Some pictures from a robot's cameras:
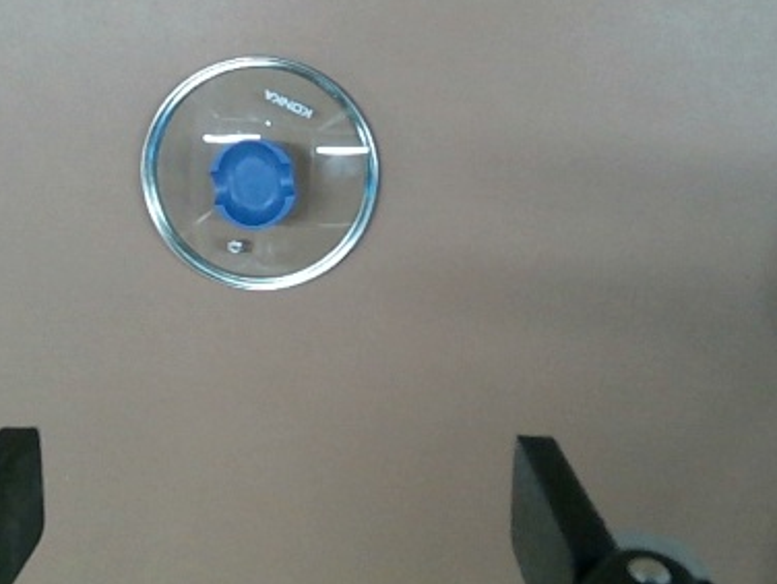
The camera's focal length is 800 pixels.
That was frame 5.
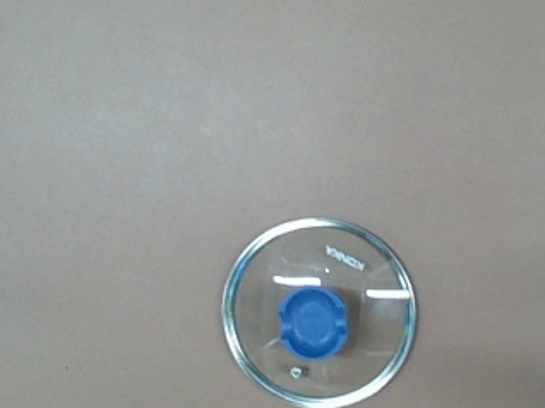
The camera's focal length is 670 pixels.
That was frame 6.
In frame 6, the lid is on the right.
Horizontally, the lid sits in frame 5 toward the left.
